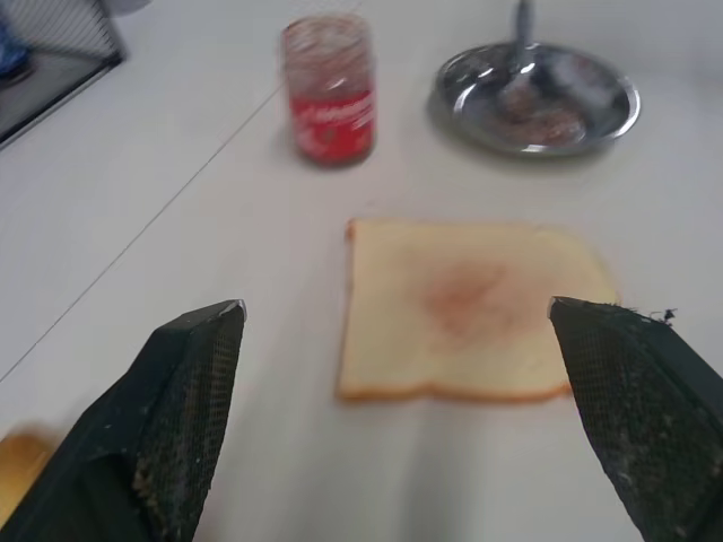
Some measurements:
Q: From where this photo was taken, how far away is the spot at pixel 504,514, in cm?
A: Its depth is about 16.5 cm.
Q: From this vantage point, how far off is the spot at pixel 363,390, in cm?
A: About 19.6 cm from the camera.
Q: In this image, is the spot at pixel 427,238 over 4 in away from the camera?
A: yes
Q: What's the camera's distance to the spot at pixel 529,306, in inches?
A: Estimated at 8.4 in.
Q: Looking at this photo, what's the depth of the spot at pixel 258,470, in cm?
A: The depth is 17.9 cm.
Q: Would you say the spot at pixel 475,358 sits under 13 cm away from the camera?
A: no
